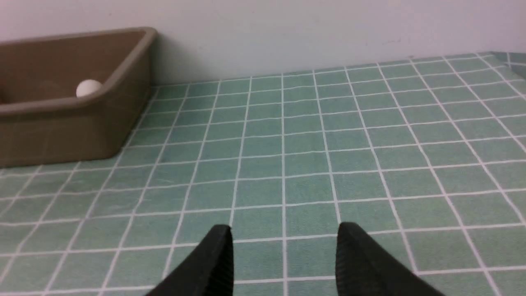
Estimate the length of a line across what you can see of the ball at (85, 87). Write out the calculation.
Physical span ~ 3.4 cm
Endpoints: (76, 91), (99, 82)
Apparent span = sqrt((99 - 76)**2 + (91 - 82)**2) = 25 px
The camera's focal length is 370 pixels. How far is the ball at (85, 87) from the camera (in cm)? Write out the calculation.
Distance from the camera = focal length * physical span / apparent span = 370 * 3.4 / 25 = 50.3 cm
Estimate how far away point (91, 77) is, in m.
0.557
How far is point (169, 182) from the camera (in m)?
0.390
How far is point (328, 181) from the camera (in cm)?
36.3
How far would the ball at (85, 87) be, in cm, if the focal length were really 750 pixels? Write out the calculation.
Distance from the camera = focal length * physical span / apparent span = 750 * 3.4 / 25 = 102.0 cm
